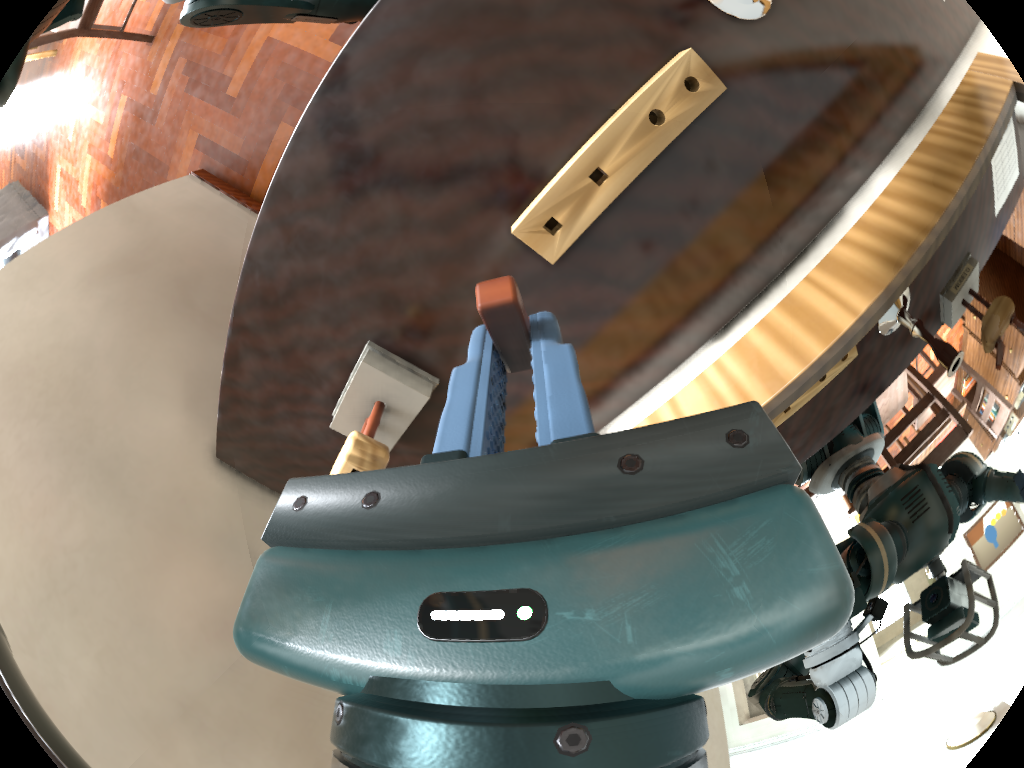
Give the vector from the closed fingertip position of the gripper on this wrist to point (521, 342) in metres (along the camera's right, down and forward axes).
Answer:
(0.001, 0.004, -0.021)

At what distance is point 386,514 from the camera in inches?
2.45

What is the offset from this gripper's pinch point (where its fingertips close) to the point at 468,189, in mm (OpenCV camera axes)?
(-38, -140, 112)

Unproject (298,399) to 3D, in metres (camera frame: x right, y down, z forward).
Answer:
(-0.274, 0.020, 0.404)

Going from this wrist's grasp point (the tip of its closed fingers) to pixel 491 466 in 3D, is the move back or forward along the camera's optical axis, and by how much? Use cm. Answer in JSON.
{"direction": "back", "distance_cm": 8.5}

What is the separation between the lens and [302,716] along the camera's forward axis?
0.313 metres

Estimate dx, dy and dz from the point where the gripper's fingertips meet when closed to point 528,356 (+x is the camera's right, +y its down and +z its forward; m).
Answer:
(0.004, 0.009, -0.013)

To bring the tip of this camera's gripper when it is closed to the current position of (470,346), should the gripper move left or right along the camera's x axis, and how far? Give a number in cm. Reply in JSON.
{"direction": "left", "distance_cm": 1.8}

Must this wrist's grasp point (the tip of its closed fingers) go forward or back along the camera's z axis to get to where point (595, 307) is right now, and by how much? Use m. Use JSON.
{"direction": "forward", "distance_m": 0.181}

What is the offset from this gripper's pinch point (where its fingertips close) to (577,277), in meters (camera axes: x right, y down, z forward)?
(0.057, -0.078, 0.162)

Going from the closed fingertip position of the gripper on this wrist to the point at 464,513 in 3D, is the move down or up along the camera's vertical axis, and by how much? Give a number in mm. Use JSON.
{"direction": "down", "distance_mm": 42}

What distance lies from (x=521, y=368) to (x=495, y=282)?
1.64 inches

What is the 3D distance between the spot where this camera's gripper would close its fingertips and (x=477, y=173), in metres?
0.185

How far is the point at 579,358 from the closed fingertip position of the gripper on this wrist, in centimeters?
22.8

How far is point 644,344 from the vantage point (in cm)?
35.7

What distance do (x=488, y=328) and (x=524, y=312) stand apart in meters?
0.014

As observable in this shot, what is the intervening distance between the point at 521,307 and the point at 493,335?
0.049 ft

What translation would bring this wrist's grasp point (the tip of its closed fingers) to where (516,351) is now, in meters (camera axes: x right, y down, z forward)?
(-0.001, 0.007, -0.016)

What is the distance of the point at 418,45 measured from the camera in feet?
0.598

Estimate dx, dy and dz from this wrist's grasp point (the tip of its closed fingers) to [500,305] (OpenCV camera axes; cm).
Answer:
(-0.6, -0.6, -3.8)
